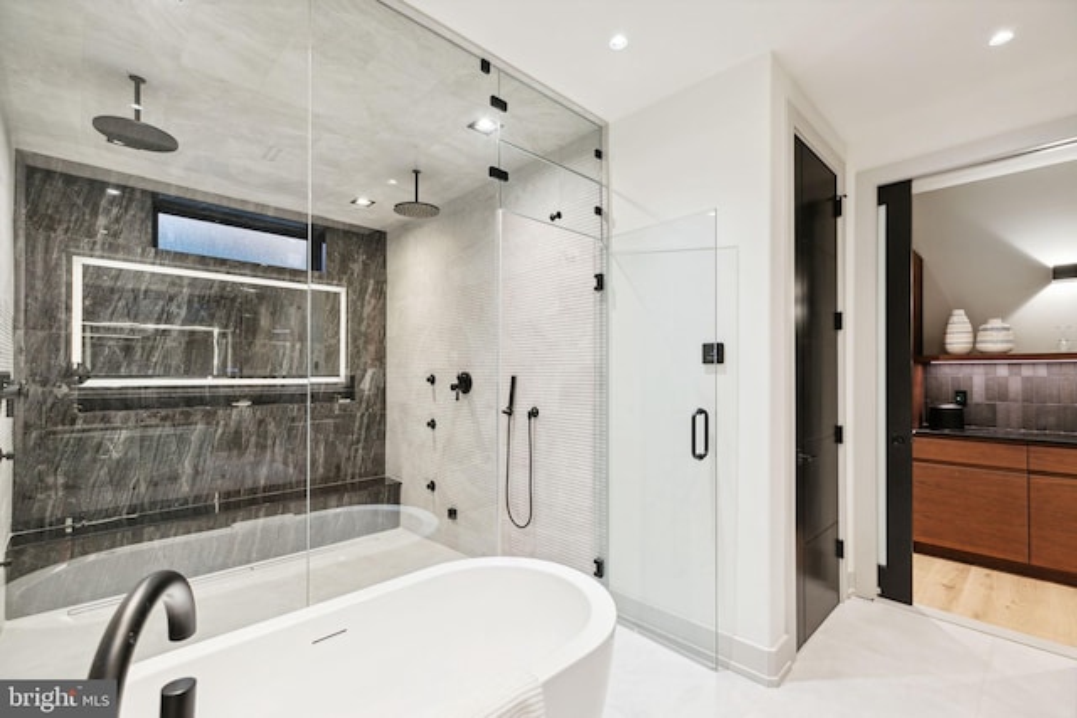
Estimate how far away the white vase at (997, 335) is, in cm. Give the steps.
Edge pixels: (975, 336), (1014, 336)
Physical span ≈ 29.8 cm
Apparent span = 1014 - 975 = 39 px
Focal length ≈ 490 px
Depth = focal length · physical span / apparent span = 490 · 29.8 / 39 = 374.4 cm
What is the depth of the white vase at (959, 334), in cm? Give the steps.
Edge pixels: (959, 308), (959, 355)
Physical span ≈ 37.4 cm
Apparent span = 355 - 308 = 47 px
Depth = focal length · physical span / apparent span = 490 · 37.4 / 47 = 389.9 cm
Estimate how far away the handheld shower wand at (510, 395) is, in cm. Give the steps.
Edge pixels: (516, 375), (506, 416)
Physical span ≈ 22.6 cm
Apparent span = √((516 - 506)² + (416 - 375)²) = 42 px
Depth = focal length · physical span / apparent span = 490 · 22.6 / 42 = 263.7 cm
